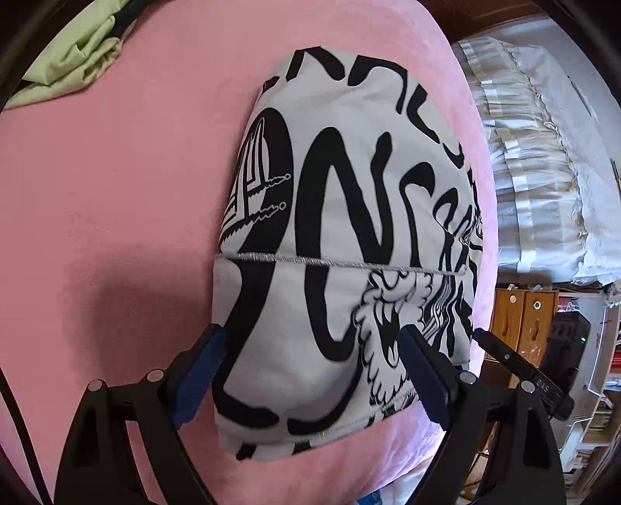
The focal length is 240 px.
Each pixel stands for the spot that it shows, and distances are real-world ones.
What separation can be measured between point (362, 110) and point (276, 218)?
0.090m

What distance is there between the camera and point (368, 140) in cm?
12.9

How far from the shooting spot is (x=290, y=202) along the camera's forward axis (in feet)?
0.363

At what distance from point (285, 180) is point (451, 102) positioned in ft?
1.429

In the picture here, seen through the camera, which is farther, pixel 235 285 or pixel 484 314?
pixel 484 314

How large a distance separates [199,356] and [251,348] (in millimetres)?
30

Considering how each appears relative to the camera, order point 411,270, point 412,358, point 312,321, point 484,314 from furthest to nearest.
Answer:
point 484,314
point 411,270
point 312,321
point 412,358

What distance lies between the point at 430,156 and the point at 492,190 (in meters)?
0.363

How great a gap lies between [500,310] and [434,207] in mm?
1121

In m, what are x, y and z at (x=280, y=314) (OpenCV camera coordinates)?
(-0.013, 0.023, 0.106)

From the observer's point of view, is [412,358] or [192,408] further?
[412,358]

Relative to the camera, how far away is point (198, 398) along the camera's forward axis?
0.073m

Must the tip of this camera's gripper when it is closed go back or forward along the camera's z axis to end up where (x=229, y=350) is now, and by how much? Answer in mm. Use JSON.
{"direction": "back", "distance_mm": 25}

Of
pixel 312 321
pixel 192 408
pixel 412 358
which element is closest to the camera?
pixel 192 408

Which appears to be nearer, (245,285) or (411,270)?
(245,285)

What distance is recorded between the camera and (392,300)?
0.145 meters

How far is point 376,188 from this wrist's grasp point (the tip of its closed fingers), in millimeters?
89

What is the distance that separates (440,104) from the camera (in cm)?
28.1

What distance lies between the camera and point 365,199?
129 millimetres

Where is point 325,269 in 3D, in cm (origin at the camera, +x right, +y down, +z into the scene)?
(0.7, 0.3, 11.4)

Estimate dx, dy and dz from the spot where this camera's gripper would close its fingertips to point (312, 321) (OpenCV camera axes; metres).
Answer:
(0.001, -0.008, -0.019)

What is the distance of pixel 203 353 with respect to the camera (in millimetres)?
83

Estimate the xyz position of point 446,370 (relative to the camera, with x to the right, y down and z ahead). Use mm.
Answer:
(50, 39, 70)

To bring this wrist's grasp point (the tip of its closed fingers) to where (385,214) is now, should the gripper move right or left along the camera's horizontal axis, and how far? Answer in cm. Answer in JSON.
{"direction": "right", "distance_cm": 4.6}

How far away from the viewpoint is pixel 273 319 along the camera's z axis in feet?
0.347

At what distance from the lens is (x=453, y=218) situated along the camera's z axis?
0.672ft
